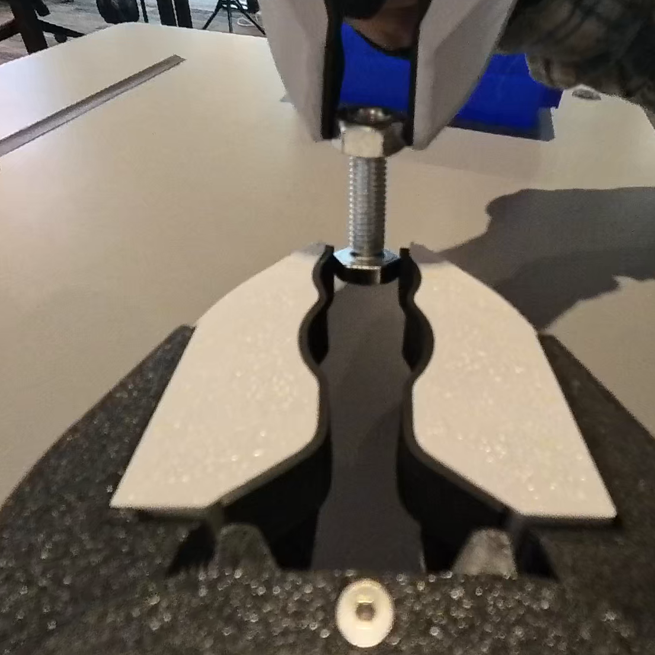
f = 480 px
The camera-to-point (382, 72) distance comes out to 18.5 inches.
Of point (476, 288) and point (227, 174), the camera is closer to point (476, 288).
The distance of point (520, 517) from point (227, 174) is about 15.0 inches.
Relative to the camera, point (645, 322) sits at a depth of 10.7 inches.
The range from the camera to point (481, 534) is 2.4 inches.
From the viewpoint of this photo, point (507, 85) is 17.3 inches away.
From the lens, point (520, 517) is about 2.5 inches away.
